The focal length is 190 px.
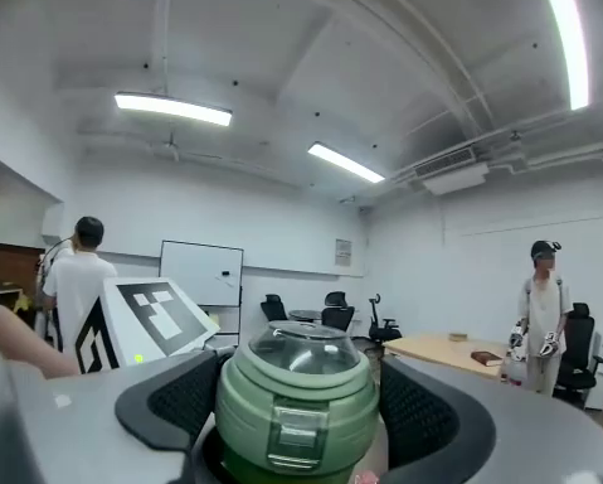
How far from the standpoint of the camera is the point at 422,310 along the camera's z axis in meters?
2.978

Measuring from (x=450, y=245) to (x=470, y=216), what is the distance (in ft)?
1.900

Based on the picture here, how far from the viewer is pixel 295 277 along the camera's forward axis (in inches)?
141.66

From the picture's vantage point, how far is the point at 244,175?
11.046ft

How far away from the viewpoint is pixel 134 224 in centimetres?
239.2

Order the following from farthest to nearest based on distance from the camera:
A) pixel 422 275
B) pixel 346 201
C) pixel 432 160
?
pixel 346 201
pixel 422 275
pixel 432 160

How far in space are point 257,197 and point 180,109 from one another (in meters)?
2.002

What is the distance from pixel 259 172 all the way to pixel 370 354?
3.967 metres

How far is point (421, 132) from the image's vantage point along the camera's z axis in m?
2.427

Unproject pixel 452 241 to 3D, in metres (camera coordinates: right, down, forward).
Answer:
(2.524, -0.069, 2.729)

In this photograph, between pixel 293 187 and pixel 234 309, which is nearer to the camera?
pixel 234 309

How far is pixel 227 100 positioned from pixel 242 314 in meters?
3.212

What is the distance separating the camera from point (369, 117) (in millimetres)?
2352

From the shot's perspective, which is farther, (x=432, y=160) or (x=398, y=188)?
(x=398, y=188)

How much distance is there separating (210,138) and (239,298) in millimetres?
2594

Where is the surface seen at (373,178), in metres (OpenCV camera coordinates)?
(1.053, -0.952, 2.697)

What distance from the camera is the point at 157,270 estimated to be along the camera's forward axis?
2512 millimetres

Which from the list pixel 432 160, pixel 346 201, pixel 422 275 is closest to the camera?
pixel 432 160

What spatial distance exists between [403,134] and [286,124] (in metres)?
1.723

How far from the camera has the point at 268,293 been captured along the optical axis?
330.6 cm

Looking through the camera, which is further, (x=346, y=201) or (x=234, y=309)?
(x=346, y=201)

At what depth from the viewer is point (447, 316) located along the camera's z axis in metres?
2.544

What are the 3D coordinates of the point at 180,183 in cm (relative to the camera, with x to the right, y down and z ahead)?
(-198.6, -101.3, 282.0)
